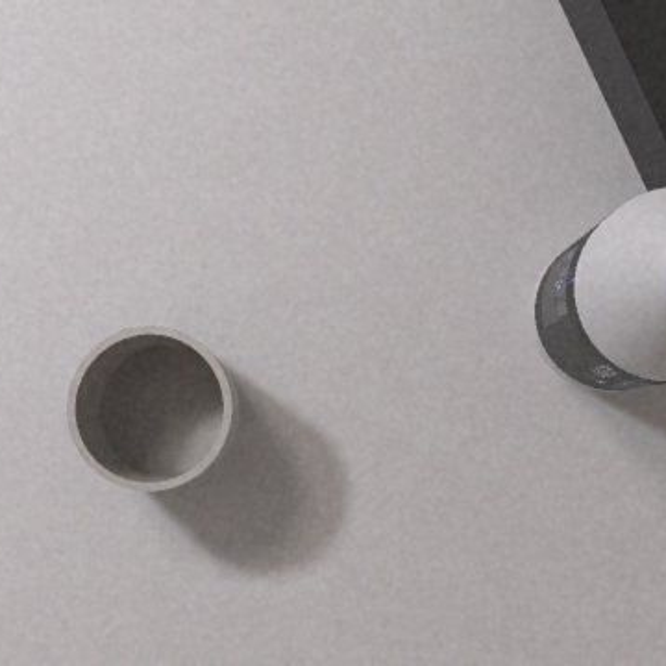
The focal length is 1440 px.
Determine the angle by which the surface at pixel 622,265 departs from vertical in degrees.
26

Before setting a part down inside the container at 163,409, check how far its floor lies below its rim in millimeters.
50

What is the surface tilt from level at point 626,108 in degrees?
90

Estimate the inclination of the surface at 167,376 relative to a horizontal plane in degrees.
0

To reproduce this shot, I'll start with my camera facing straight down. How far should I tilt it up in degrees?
4

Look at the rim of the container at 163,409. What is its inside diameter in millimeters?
52

